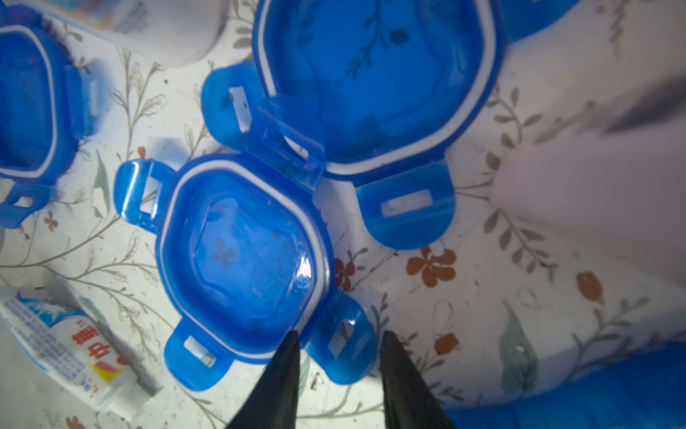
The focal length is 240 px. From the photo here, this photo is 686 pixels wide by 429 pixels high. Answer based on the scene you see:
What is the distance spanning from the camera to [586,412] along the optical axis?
0.238ft

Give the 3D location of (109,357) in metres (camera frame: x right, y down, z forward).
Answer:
(-0.132, 0.079, 0.137)

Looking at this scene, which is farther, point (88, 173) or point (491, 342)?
point (88, 173)

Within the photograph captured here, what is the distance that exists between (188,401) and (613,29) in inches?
9.06

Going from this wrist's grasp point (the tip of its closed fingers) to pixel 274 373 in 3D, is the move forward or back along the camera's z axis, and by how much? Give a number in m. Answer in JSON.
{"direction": "back", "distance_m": 0.023}

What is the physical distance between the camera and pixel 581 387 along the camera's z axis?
77 mm

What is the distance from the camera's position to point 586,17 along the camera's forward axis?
0.071 metres

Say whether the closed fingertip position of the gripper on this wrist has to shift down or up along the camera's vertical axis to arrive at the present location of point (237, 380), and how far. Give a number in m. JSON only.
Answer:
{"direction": "down", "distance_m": 0.030}

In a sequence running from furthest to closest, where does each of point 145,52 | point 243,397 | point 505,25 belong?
point 243,397
point 145,52
point 505,25

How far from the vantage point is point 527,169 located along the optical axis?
7.9cm

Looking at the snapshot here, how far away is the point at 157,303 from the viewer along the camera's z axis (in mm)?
131

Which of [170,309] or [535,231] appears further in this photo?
[170,309]

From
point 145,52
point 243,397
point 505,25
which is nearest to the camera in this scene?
point 505,25

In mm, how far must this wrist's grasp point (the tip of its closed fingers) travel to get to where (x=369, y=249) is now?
38

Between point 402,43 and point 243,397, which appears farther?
point 243,397

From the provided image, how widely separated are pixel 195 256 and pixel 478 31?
0.143 meters

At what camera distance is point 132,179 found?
110 mm

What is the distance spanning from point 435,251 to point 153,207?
0.132 meters

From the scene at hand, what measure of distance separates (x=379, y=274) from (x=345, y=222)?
0.077 ft

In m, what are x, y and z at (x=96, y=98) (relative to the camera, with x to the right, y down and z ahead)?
(-0.132, -0.056, 0.129)

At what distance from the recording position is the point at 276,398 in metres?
0.064

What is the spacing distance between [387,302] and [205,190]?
9.3cm

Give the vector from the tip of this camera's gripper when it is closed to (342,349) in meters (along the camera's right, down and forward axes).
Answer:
(0.000, 0.002, 0.001)

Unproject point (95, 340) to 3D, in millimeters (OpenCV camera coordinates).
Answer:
(-143, 71, 140)

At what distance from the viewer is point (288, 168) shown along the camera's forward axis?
0.091 m

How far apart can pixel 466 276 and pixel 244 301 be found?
9.7 centimetres

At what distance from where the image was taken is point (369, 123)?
0.296 ft
